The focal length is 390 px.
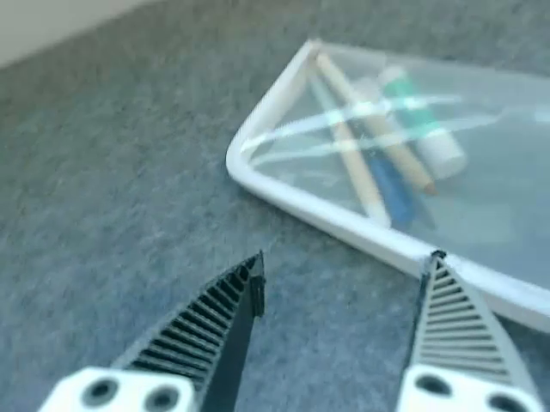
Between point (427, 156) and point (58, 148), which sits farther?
point (58, 148)

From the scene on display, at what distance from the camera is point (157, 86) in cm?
34.4

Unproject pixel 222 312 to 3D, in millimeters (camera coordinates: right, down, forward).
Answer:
(-14, 29, 104)

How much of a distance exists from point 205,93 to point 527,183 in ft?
0.777

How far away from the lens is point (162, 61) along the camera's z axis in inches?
14.23

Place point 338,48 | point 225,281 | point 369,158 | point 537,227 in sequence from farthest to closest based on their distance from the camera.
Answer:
point 338,48 > point 369,158 > point 537,227 > point 225,281

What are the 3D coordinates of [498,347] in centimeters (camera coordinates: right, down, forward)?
(4.7, 3.0, 8.2)

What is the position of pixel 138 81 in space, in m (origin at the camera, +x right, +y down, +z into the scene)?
(-0.125, -0.113, 0.356)

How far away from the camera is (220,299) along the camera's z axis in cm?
10.9

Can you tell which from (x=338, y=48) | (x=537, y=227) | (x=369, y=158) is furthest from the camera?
(x=338, y=48)

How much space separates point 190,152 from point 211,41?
127mm

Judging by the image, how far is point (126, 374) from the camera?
0.252 ft

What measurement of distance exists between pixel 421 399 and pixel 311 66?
0.272m

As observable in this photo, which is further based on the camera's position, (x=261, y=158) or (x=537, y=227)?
(x=261, y=158)

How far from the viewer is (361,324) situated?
200 mm

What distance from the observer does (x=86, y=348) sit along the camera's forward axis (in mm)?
236

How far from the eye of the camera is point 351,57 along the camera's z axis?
296mm

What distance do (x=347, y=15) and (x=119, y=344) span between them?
29.8cm

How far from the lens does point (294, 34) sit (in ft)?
1.077

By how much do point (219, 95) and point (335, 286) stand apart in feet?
0.608

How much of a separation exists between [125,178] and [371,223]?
0.191m

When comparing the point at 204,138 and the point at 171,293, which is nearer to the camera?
the point at 171,293

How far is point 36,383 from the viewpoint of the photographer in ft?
0.768
